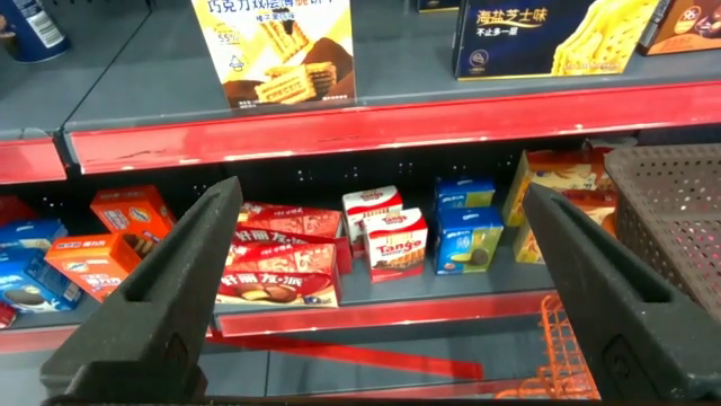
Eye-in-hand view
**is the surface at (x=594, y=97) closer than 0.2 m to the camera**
no

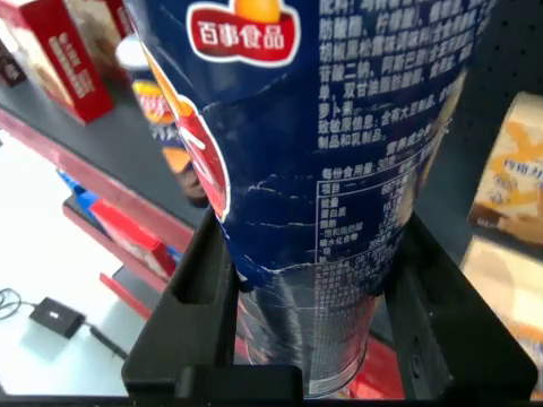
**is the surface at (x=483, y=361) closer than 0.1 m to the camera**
yes

